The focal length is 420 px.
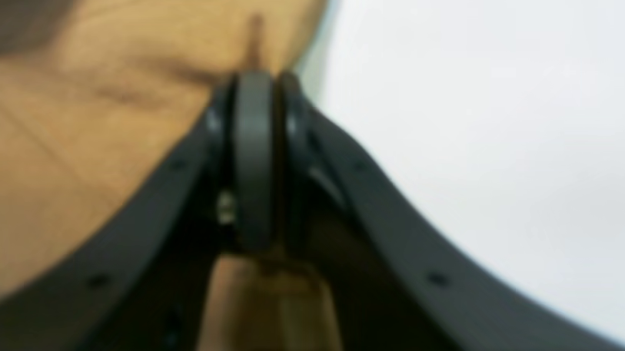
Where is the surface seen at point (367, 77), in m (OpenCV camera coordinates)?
(0.016, -0.030, 0.128)

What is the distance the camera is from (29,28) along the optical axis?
12.4cm

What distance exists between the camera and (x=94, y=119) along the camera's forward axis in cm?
12.5

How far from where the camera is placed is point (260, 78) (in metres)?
0.102

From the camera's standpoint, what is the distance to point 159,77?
0.406ft

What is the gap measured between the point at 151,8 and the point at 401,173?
0.092 metres

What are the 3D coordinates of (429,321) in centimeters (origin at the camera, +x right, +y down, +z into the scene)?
(1.4, 1.8, 5.5)

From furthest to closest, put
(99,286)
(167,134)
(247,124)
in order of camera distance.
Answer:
(167,134) → (247,124) → (99,286)

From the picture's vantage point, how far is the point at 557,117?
0.128 meters

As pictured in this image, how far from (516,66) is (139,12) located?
0.115 metres

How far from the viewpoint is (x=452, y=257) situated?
6.6 centimetres

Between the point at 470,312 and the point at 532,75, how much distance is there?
0.314ft

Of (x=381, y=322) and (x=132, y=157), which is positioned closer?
(x=381, y=322)

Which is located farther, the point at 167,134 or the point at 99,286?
the point at 167,134

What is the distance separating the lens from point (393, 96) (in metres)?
0.128

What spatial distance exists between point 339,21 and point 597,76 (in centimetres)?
7.6

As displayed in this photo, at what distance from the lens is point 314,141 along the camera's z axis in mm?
92

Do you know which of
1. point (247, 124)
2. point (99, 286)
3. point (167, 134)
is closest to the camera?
point (99, 286)

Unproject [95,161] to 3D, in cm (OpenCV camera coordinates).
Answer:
(-6.7, -0.4, 12.5)

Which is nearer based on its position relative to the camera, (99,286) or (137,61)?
(99,286)

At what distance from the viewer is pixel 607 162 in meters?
0.129

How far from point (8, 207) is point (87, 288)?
0.096 meters
